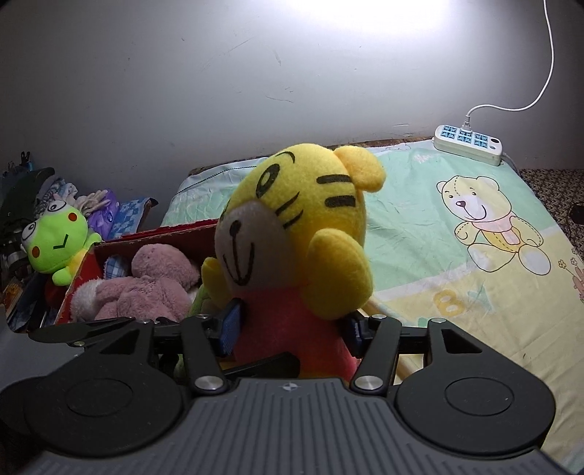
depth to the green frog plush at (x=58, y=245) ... 341 millimeters
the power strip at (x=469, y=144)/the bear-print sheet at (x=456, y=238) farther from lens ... The power strip
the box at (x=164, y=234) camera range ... 263 millimeters
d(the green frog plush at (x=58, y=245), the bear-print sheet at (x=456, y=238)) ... 646 millimeters
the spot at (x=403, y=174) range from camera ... 481 millimeters
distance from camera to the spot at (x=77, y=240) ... 376 millimeters
